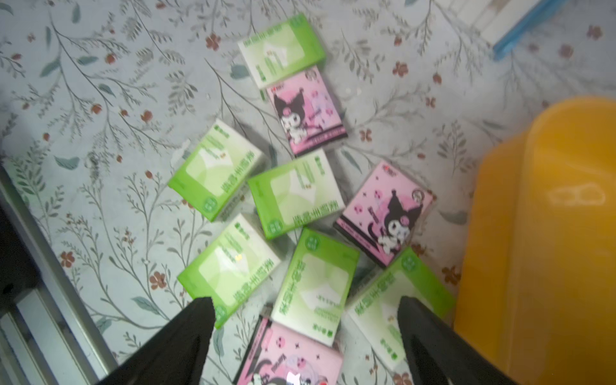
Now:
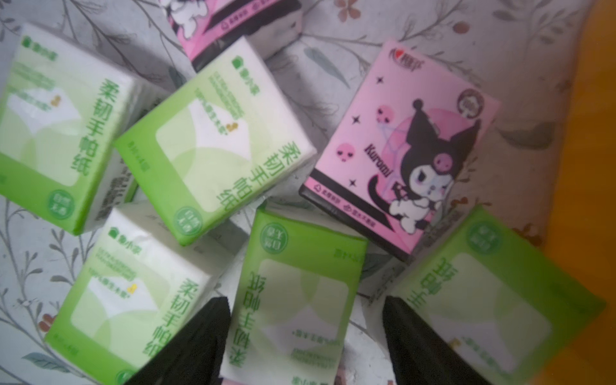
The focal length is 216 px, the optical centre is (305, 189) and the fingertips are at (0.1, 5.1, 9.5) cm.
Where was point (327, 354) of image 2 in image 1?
[333, 312]
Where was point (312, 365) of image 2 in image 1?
[325, 318]
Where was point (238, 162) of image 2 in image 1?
[307, 203]
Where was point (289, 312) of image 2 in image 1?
[316, 284]
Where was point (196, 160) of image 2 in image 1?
[286, 198]
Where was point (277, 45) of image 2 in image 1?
[331, 148]
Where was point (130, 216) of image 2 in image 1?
[246, 219]
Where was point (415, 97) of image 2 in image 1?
[392, 188]
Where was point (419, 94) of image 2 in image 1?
[394, 187]
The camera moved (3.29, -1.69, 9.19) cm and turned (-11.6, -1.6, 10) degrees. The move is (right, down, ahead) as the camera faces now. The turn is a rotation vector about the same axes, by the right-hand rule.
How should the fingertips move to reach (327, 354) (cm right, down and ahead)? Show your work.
Same point in image 1: (333, 312)
Lens distortion: small
Without the rotation = (333, 312) rotated by (11.6, 1.6, -10) degrees = (352, 254)
Shift in y = 254 - 354 = -100 px
Pixels from centre = 254 - 189 = 65 px
Depth = (focal length · move down - pixels from centre · move ahead) / shift = (216 · (-1.69) - 65 · 9.19) / (-100) = (-365.04 - 597.35) / (-100) = -962.39 / (-100) = 9.6 cm
Right of the camera ≈ 1.0 cm
Down from the camera ≈ 6.9 cm
Offset = (right, down, depth) - fingertips = (1.0, 6.9, 9.6) - (0.1, 5.1, 9.5) = (0.9, 1.8, 0.1) cm
Between the fingers? maybe
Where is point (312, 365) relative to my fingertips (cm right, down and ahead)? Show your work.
Same point in image 1: (325, 318)
Lens distortion: small
Without the rotation = (325, 318) rotated by (11.6, 1.6, -10) degrees = (346, 260)
Shift in y = 260 - 365 = -105 px
Pixels from centre = 260 - 189 = 71 px
Depth = (focal length · move down - pixels from centre · move ahead) / shift = (216 · (-1.69) - 71 · 9.19) / (-105) = (-365.04 - 652.49) / (-105) = -1017.53 / (-105) = 9.7 cm
Right of the camera ≈ 0.3 cm
Down from the camera ≈ 7.4 cm
Offset = (right, down, depth) - fingertips = (0.3, 7.4, 9.7) - (0.1, 5.1, 9.5) = (0.2, 2.3, 0.2) cm
Between the fingers? no
